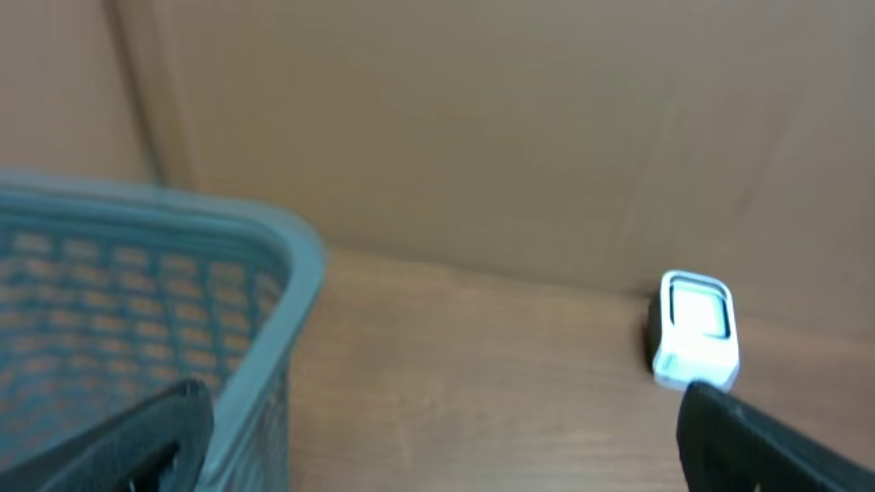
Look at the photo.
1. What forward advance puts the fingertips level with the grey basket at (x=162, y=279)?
~182 millimetres.
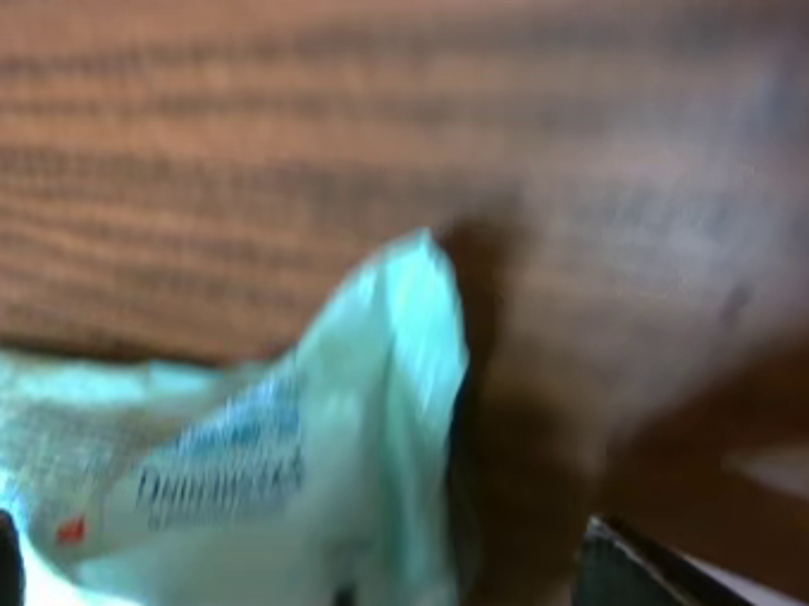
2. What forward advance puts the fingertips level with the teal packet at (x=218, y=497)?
~16 millimetres.
